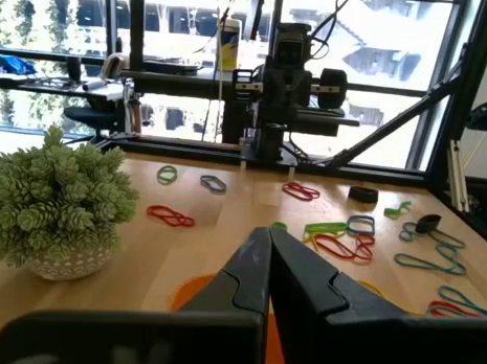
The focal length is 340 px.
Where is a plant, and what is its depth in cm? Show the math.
Position in the image: (56, 201)
Endpoints: (35, 148), (58, 259)
Apparent span = sqrt((58 - 35)**2 + (259 - 148)**2) = 113 px
True span ~ 10.4 cm
Distance = focal length * true span / apparent span = 340 * 10.4 / 113 = 31.3 cm
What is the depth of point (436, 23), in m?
2.82
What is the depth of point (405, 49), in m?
2.90
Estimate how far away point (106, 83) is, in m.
2.27
